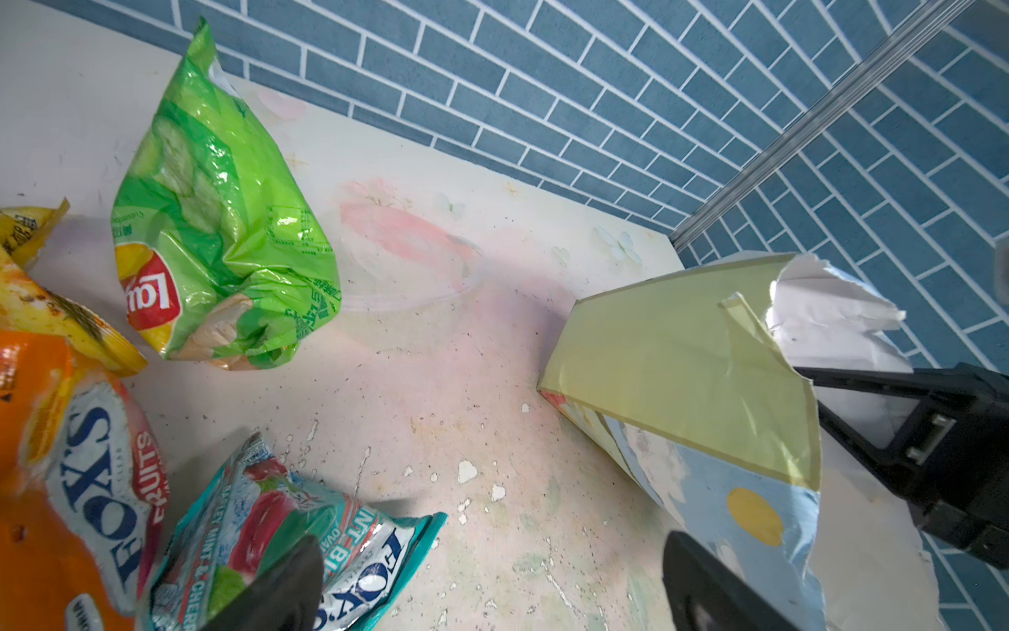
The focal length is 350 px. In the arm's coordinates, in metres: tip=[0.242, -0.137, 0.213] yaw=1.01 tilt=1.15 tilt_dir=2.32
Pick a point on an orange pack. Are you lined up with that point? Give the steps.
Orange pack: at (82, 471)
Going straight down, the gripper lands at: (361, 573)
Gap right in the image ≈ -0.129 m
Gap up in the image ≈ 0.029 m
Image right, in the arm's axes = (cos(yaw), sin(yaw)) = (cos(1.01), sin(1.01)) = (0.532, 0.847)
Image up, in the arm's axes = (-sin(yaw), cos(yaw)) = (-0.847, 0.532)
Move = gap right · image right + gap up · image up = -0.129 · (0.532, 0.847) + 0.029 · (-0.847, 0.532) = (-0.093, -0.094) m
Target = tip + move = (0.242, -0.137) + (-0.093, -0.094) = (0.149, -0.231) m
Distance to move = √((-0.093)² + (-0.094)²) = 0.132 m
Lined up (within 0.02 m)? 0.132 ≥ 0.02, so no
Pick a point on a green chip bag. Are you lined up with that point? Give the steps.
Green chip bag: at (226, 261)
Going straight down, the gripper lands at: (361, 573)
Gap right in the image ≈ -0.118 m
Gap up in the image ≈ 0.141 m
Image right, in the arm's axes = (cos(yaw), sin(yaw)) = (cos(1.01), sin(1.01)) = (0.532, 0.847)
Image up, in the arm's axes = (-sin(yaw), cos(yaw)) = (-0.847, 0.532)
Move = gap right · image right + gap up · image up = -0.118 · (0.532, 0.847) + 0.141 · (-0.847, 0.532) = (-0.182, -0.025) m
Target = tip + move = (0.242, -0.137) + (-0.182, -0.025) = (0.060, -0.162) m
Distance to move = √((-0.182)² + (-0.025)²) = 0.184 m
Lined up (within 0.02 m)? 0.184 ≥ 0.02, so no
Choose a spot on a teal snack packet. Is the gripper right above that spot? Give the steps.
Teal snack packet: at (257, 509)
Going straight down, the gripper lands at: (361, 573)
Gap right in the image ≈ -0.063 m
Gap up in the image ≈ 0.027 m
Image right, in the arm's axes = (cos(yaw), sin(yaw)) = (cos(1.01), sin(1.01)) = (0.532, 0.847)
Image up, in the arm's axes = (-sin(yaw), cos(yaw)) = (-0.847, 0.532)
Move = gap right · image right + gap up · image up = -0.063 · (0.532, 0.847) + 0.027 · (-0.847, 0.532) = (-0.056, -0.039) m
Target = tip + move = (0.242, -0.137) + (-0.056, -0.039) = (0.186, -0.176) m
Distance to move = √((-0.056)² + (-0.039)²) = 0.068 m
Lined up (within 0.02 m)? 0.068 ≥ 0.02, so no
